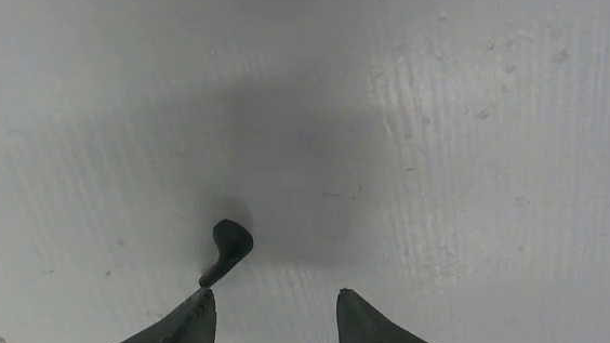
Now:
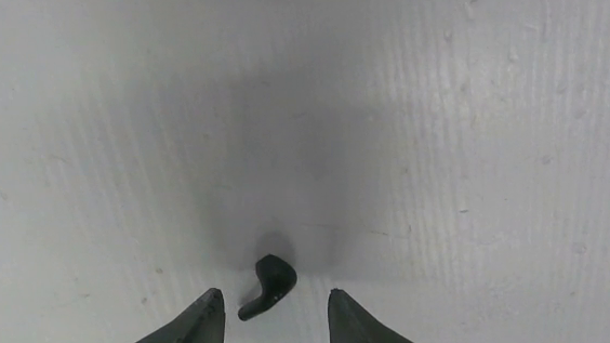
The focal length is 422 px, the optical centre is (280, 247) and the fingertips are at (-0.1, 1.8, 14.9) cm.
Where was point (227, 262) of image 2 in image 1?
[187, 231]
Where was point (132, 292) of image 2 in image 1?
[95, 266]
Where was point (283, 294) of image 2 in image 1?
[240, 258]
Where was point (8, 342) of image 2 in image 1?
out of view
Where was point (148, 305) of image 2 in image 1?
[112, 278]
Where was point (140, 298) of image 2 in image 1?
[103, 271]
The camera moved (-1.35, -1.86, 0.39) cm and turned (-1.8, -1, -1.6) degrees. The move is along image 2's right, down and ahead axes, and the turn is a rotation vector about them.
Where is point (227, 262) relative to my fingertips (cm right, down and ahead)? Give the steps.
In image 1: (187, 231)
Lens distortion: small
Without the rotation = (187, 231) rotated by (1.8, 1, 1.6) degrees = (195, 215)
Parallax in y = 215 - 262 = -47 px
Pixels from centre = 215 - 247 = -32 px
Depth = (focal length * move down - pixels from centre * move ahead) / parallax = (422 * (-1.86) - (-32) * 0.39) / (-47) = (-784.92 - (-12.48)) / (-47) = -772.44 / (-47) = 16.4 cm
Right of the camera = (x - centre x) * depth / focal length = (227 - 280) * 16.4 / 422 = -2.1 cm
Down from the camera = (y - centre y) * depth / focal length = (262 - 247) * 16.4 / 422 = 0.6 cm
From the fingertips = (right, down, depth) - fingertips = (-2.1, 0.6, 16.4) - (-0.1, 1.8, 14.9) = (-2.0, -1.2, 1.5) cm
Between the fingers? no
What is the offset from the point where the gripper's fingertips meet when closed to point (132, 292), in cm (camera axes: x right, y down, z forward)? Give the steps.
In image 1: (95, 266)
Lens distortion: small
Without the rotation = (95, 266) rotated by (1.8, 1, 1.6) degrees = (104, 248)
Parallax in y = 248 - 292 = -44 px
Pixels from centre = 248 - 247 = 1 px
Depth = (focal length * move down - pixels from centre * move ahead) / parallax = (422 * (-1.86) - 1 * 0.39) / (-44) = (-784.92 - 0.39) / (-44) = -785.31 / (-44) = 17.8 cm
Right of the camera = (x - centre x) * depth / focal length = (132 - 280) * 17.8 / 422 = -6.2 cm
Down from the camera = (y - centre y) * depth / focal length = (292 - 247) * 17.8 / 422 = 1.9 cm
From the fingertips = (right, down, depth) - fingertips = (-6.2, 1.9, 17.8) - (-0.1, 1.8, 14.9) = (-6.1, 0.1, 2.9) cm
Between the fingers? no
